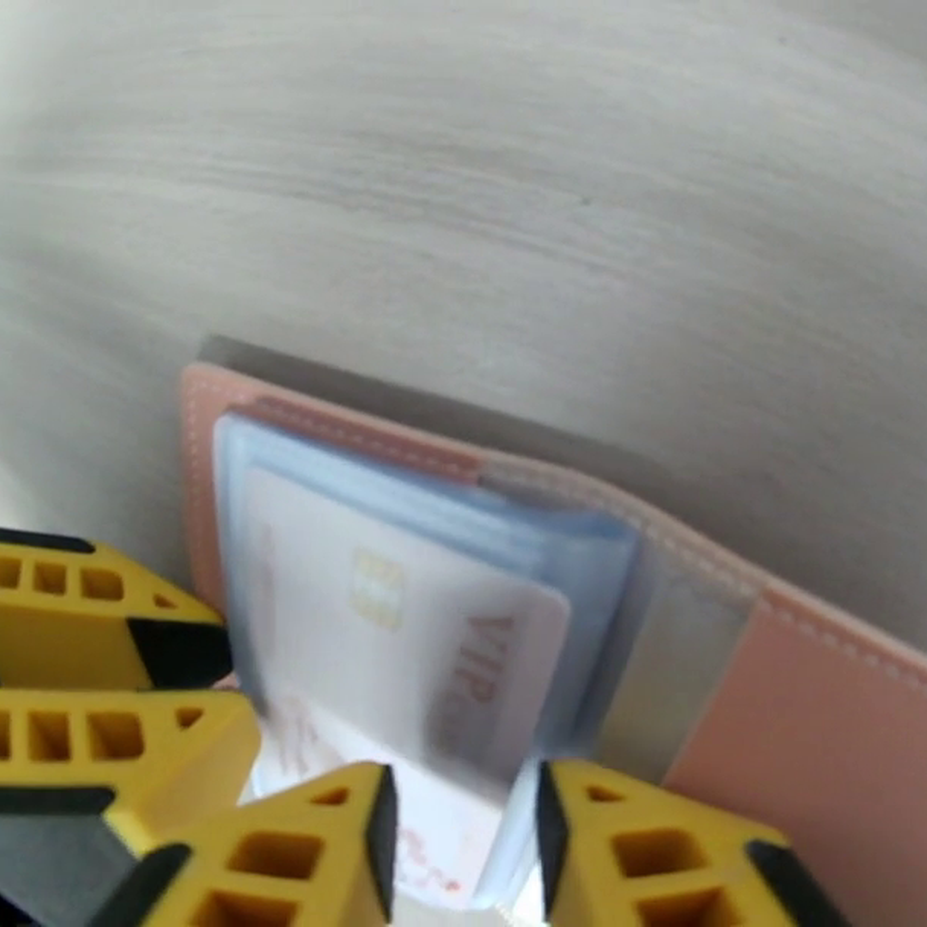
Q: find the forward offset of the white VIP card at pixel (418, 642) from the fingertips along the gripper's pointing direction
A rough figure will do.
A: 1 cm
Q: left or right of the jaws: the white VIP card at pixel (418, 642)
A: Left
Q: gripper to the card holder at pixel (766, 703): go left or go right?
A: Right
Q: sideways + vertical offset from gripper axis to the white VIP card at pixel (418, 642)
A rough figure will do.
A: Left 1 cm; up 2 cm
